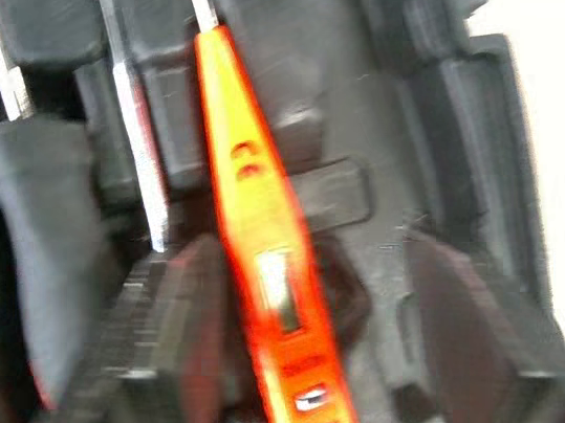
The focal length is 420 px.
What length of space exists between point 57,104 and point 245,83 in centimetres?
4.4

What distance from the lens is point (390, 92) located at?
123 millimetres

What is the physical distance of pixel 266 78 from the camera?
0.099 meters

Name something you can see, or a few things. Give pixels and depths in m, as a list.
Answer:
- slim orange tester screwdriver [263,279]: 0.094 m

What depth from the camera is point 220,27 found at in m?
0.099

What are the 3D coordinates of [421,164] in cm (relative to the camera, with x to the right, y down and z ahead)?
(4.1, -1.4, 12.4)

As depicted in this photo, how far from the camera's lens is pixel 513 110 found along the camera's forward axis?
112 mm

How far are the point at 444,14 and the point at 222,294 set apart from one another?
0.295 ft

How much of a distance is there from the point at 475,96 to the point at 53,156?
4.08 inches

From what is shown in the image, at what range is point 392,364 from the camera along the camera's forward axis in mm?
114

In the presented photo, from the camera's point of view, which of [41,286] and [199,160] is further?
[199,160]

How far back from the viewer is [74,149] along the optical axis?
8.8 cm

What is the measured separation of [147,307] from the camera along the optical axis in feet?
0.217

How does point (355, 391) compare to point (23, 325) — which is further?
point (355, 391)

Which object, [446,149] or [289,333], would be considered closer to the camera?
[289,333]

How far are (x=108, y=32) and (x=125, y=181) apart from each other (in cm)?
3.5

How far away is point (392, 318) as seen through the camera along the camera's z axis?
0.116m

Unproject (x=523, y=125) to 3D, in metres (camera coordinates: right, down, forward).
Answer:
(0.064, -0.023, 0.112)
